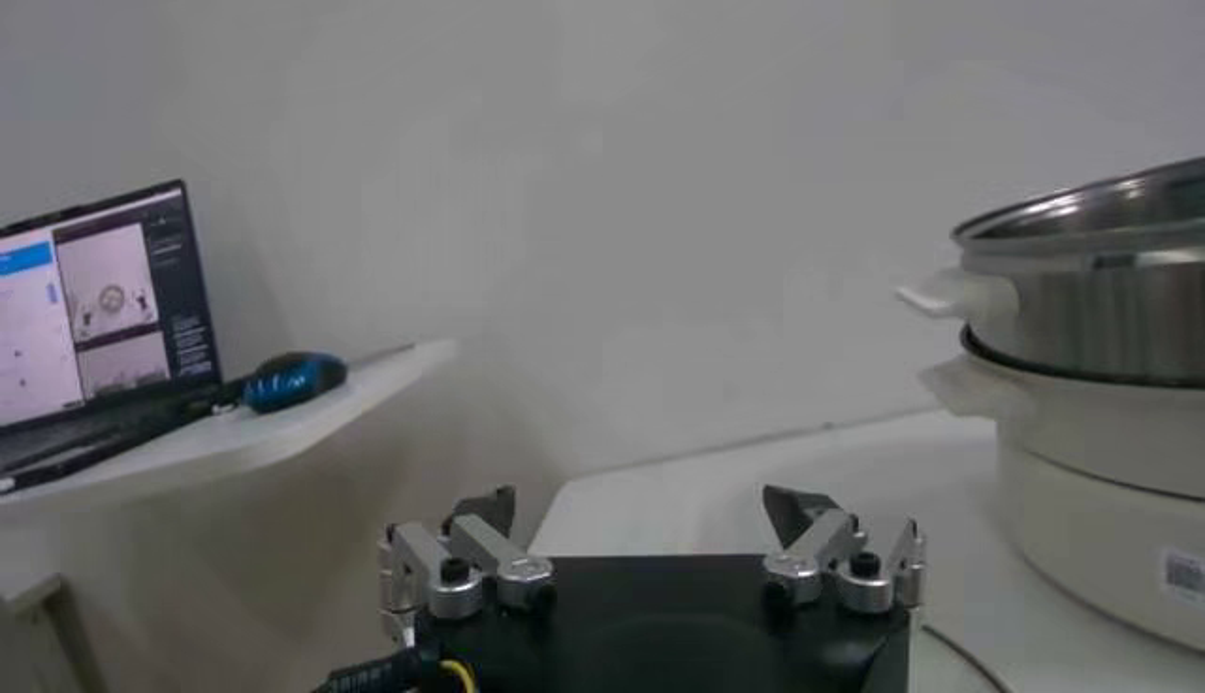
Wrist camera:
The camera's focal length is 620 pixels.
- more distant: the laptop or the white handle at [961, 294]: the laptop
- the white handle at [961, 294] actual length: 6.6 centimeters
